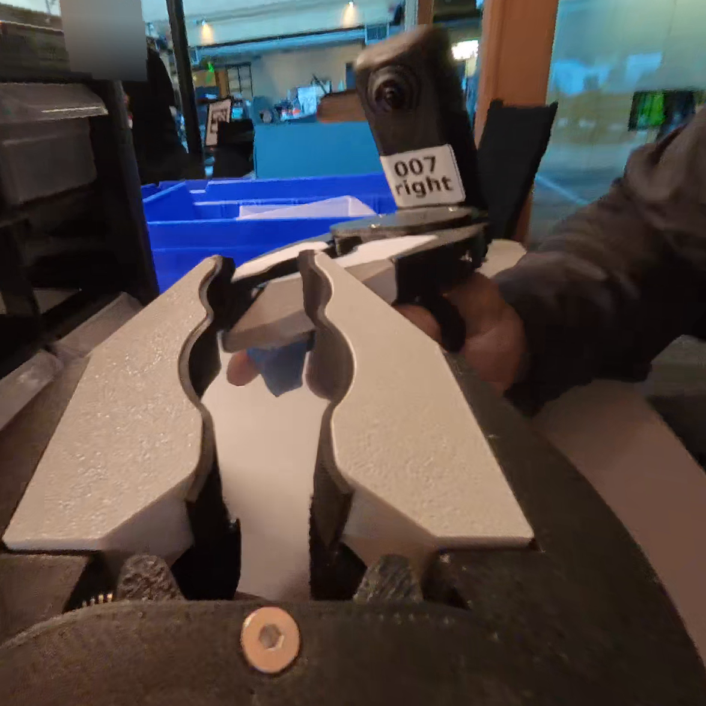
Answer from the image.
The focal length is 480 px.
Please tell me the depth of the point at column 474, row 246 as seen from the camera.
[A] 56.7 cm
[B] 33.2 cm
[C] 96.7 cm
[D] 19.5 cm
D
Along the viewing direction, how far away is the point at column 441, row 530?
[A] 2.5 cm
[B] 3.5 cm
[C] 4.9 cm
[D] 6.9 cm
D
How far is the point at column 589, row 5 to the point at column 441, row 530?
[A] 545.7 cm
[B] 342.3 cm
A
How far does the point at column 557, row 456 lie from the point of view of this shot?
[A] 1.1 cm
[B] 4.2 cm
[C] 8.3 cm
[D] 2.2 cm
C
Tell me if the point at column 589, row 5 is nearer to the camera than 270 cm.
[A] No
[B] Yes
A
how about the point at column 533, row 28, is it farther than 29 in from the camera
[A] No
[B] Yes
B
